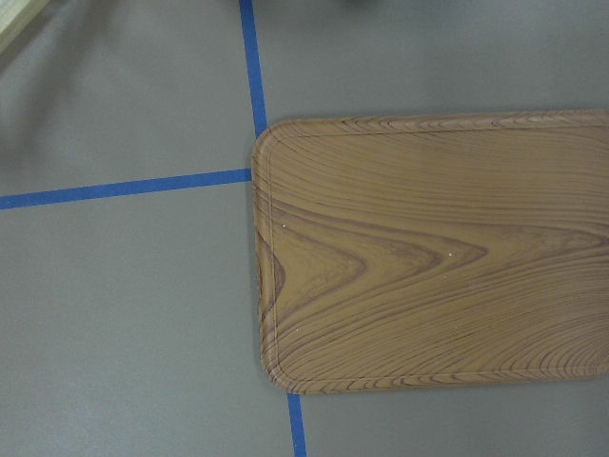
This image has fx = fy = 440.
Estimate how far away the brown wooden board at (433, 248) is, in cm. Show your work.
Actual span ≈ 21.2 cm
Endpoints: (429, 117), (438, 385)
Apparent span = √((438 - 429)² + (385 - 117)²) = 268 px
Depth = focal length · actual span / apparent span = 440 · 21.2 / 268 = 34.8 cm
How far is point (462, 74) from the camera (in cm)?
35.0
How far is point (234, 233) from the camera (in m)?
0.350
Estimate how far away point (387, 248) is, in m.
0.345
